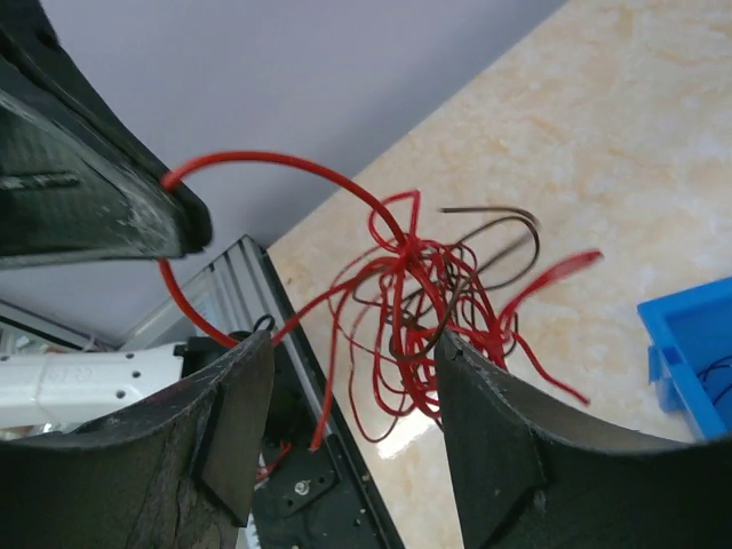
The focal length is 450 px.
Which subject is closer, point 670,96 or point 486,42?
point 670,96

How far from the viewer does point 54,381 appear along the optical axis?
0.37m

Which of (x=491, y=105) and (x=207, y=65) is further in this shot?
(x=491, y=105)

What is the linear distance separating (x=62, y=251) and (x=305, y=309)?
41.8 cm

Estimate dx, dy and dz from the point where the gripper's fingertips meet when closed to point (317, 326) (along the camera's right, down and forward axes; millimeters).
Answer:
(-55, 38, 395)

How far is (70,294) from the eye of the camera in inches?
25.24

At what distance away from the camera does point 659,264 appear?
39.0 cm

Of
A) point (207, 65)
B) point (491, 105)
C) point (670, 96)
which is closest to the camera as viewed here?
point (670, 96)

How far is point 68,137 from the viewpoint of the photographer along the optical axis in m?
0.12

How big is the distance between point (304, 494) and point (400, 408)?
0.12m

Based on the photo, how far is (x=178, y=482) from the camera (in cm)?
6.9

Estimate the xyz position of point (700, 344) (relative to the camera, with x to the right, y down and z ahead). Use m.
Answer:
(0.225, 0.045, 0.298)

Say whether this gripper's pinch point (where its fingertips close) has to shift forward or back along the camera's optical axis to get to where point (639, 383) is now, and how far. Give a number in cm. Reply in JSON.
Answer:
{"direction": "forward", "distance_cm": 20.5}

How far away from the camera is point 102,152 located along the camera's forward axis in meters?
0.12

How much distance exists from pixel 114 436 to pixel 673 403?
0.36 meters

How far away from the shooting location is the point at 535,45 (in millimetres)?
597

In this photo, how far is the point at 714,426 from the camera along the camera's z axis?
232 mm

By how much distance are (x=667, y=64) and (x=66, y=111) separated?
58.0 cm

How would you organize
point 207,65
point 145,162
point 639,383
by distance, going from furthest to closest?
point 207,65 → point 639,383 → point 145,162

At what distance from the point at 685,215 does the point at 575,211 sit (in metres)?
0.09

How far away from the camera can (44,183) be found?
122mm

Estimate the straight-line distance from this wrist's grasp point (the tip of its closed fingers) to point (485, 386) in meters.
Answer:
0.06

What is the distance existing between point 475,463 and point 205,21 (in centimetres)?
55.2

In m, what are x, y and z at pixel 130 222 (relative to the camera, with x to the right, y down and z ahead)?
(-0.063, -0.015, 0.120)

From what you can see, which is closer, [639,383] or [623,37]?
[639,383]

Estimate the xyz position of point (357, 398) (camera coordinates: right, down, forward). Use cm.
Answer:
(-0.9, 12.6, 47.1)

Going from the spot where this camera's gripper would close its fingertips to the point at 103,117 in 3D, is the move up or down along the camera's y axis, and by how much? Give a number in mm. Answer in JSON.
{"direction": "up", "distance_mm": 66}
